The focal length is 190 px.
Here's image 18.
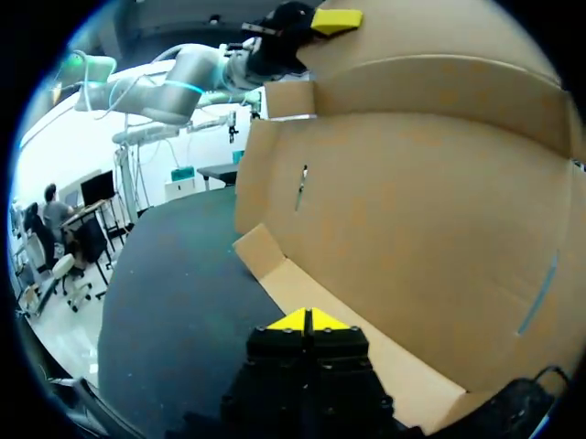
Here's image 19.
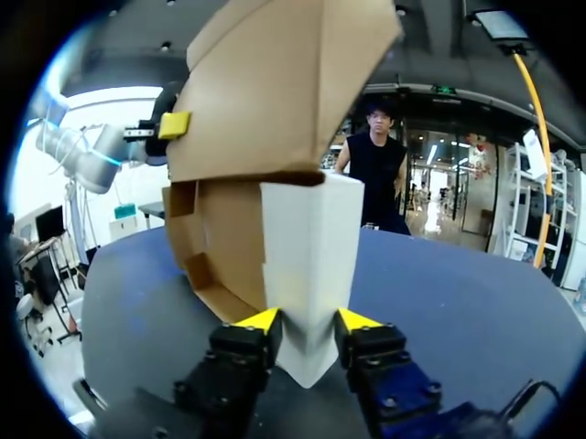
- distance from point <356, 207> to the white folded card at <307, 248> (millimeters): 32
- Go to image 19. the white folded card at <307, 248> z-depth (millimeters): 78
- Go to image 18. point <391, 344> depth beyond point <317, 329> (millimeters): 21
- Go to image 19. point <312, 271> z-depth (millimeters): 81
